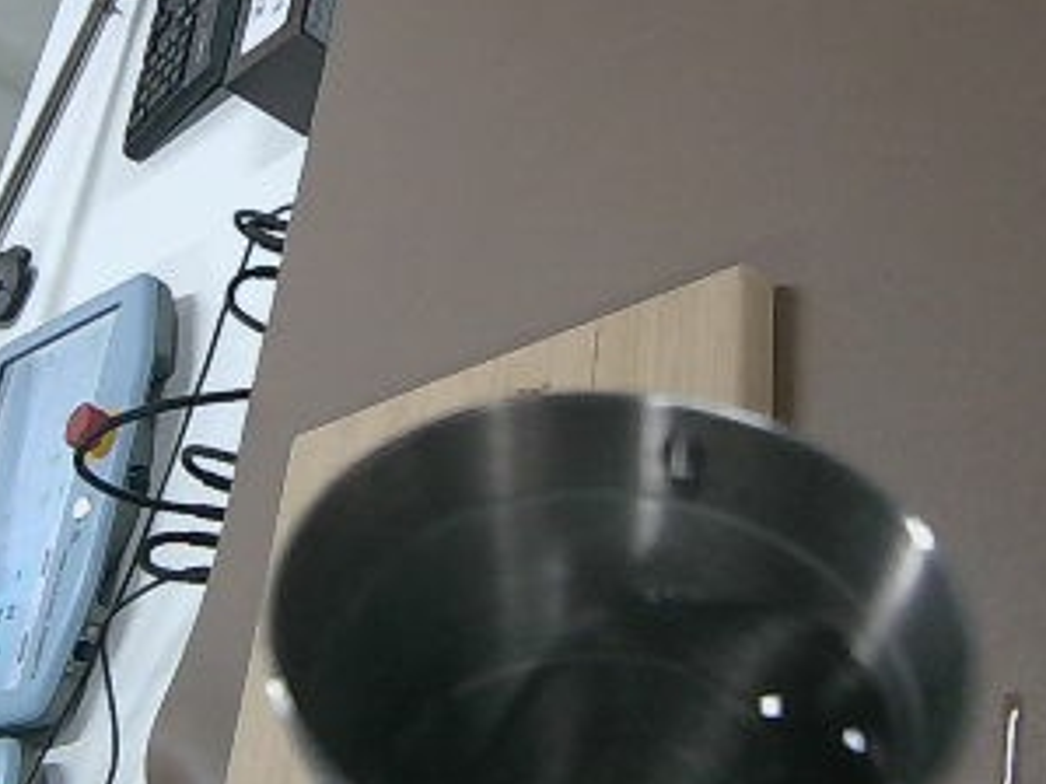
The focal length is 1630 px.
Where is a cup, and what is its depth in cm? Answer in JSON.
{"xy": [624, 666], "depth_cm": 23.1}
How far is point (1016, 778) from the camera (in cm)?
39.0
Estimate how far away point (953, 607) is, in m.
0.198
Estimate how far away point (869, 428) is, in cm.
47.5
